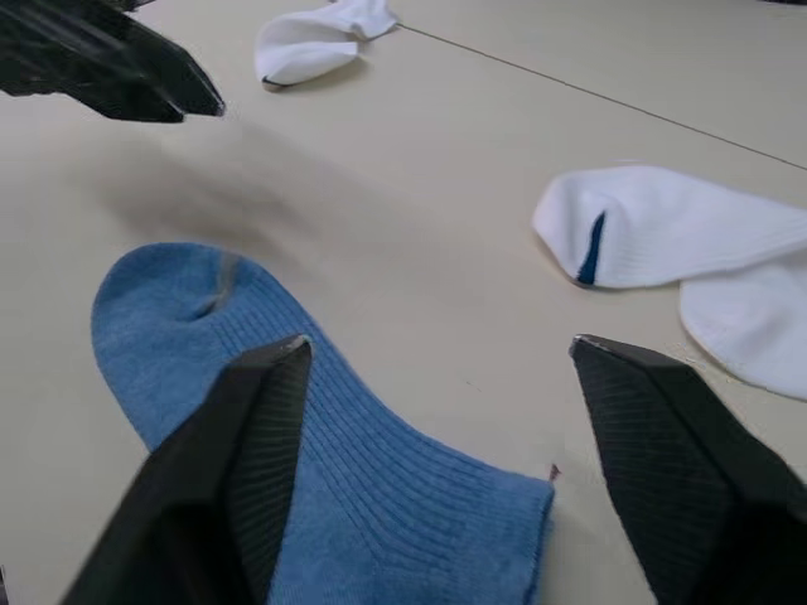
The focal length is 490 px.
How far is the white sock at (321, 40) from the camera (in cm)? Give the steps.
True size: about 13.1 cm
Endpoints: (254, 58), (396, 21)
Apparent size = sqrt((396 - 254)^2 + (58 - 21)^2) = 147 px
Distance from the camera = focal length * true size / apparent size = 490 * 13.1 / 147 = 43.7 cm
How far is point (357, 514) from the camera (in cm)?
15.2
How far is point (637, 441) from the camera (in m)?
0.077
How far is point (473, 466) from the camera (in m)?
0.157
